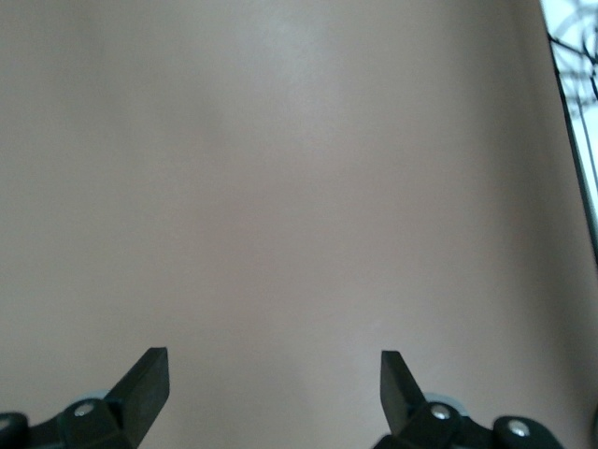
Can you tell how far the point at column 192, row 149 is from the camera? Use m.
0.440
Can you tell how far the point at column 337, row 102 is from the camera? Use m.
0.446
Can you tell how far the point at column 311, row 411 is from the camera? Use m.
0.466
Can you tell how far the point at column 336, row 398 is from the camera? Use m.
0.467
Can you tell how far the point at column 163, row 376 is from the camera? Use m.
0.148
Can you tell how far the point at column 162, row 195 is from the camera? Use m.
0.441
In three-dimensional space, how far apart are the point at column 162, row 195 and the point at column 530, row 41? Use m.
0.491
